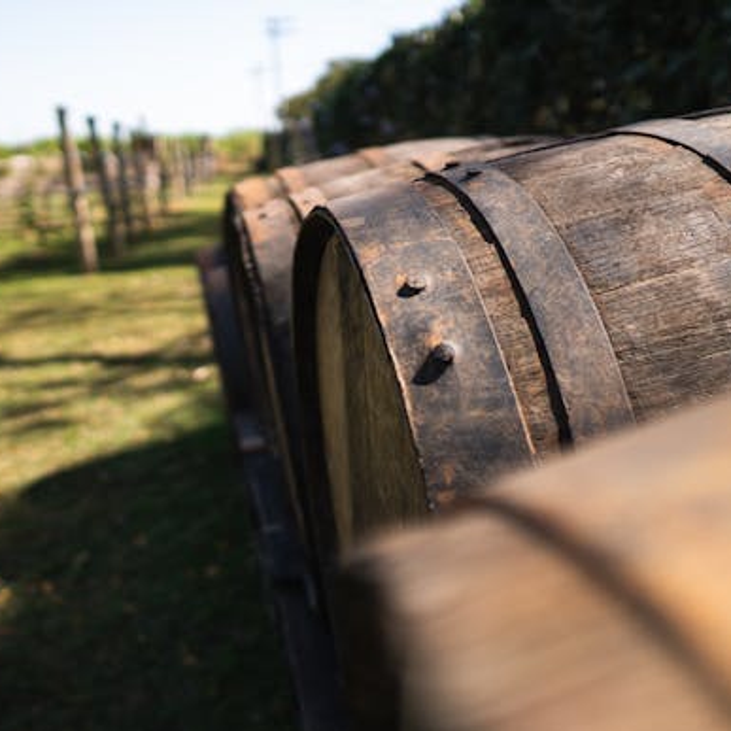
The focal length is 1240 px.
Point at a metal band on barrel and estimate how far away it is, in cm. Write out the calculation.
Pixel: (437, 339)
Endpoints: (380, 191), (486, 478)
Apparent size = sqrt((486 - 380)^2 + (478 - 191)^2) = 306 px
Actual size ≈ 27.0 cm
Depth = focal length * actual size / apparent size = 1240 * 27.0 / 306 = 109.4 cm
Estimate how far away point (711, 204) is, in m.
1.164
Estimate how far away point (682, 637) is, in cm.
56.0
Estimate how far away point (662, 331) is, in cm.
109.7
